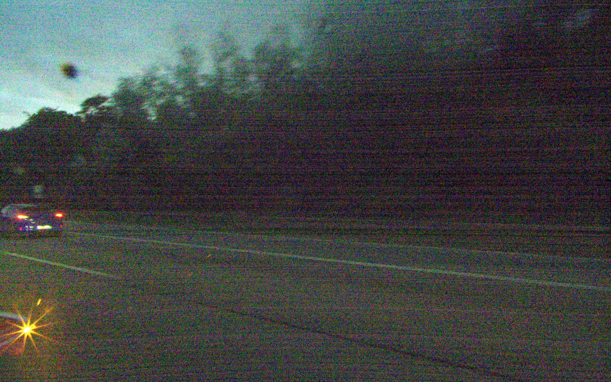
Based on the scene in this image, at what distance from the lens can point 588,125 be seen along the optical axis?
17127 millimetres

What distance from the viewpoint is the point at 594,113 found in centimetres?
1885

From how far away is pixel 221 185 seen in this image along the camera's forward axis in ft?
96.8

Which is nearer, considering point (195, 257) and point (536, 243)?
point (195, 257)

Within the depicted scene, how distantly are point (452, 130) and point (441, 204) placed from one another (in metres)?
4.72

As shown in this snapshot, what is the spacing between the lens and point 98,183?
36341mm

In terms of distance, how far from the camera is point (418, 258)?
27.7 feet

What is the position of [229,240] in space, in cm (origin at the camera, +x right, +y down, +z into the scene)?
(-300, 165, 1230)

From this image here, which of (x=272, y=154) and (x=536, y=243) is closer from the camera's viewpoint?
(x=536, y=243)

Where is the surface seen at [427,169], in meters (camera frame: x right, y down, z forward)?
(8.22, -1.77, 21.07)

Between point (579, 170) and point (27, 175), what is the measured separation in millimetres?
76945

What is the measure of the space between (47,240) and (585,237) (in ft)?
60.4

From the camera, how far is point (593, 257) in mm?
8641

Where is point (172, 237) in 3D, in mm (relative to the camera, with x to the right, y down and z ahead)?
(-5571, 1655, 13071)

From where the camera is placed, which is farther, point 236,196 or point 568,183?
point 236,196

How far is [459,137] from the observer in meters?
20.5

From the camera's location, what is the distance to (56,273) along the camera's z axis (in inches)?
260

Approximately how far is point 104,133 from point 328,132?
34.8m

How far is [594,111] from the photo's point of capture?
62.3 feet

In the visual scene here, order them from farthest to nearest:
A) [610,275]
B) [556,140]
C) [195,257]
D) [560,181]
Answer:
[556,140], [560,181], [195,257], [610,275]

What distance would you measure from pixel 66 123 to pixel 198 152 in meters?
46.4

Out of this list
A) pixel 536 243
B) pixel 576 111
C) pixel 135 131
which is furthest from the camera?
pixel 135 131

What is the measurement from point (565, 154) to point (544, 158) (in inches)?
38.2
